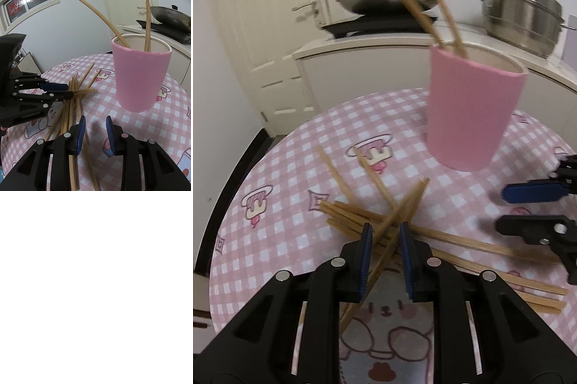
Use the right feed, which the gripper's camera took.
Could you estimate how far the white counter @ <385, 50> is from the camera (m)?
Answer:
~0.30 meters
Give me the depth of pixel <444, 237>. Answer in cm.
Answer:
~14 centimeters
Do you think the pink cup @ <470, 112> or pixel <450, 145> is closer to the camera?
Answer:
The pink cup @ <470, 112>
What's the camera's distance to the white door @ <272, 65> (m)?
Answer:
~0.77 meters
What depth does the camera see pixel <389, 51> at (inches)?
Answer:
~12 inches
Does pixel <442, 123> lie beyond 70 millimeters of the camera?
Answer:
Yes
